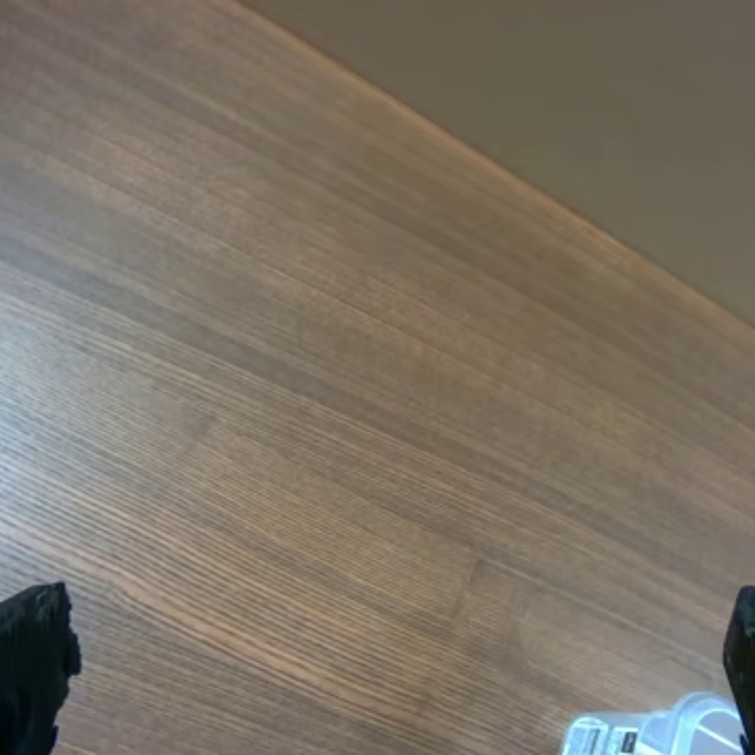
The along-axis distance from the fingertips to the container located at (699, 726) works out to 11.6 centimeters.
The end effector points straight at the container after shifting 12.2 centimeters right and 17.9 centimeters down.
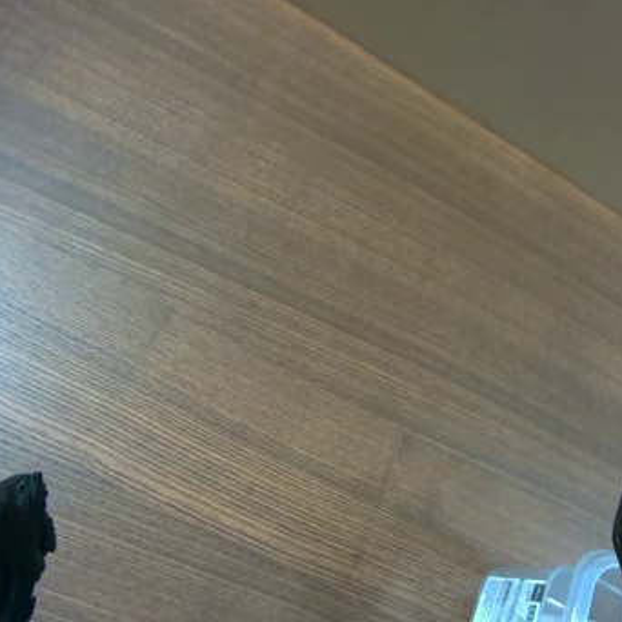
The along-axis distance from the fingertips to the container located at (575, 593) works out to 11.7 centimeters.
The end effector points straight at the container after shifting 11.4 centimeters right and 17.7 centimeters down.
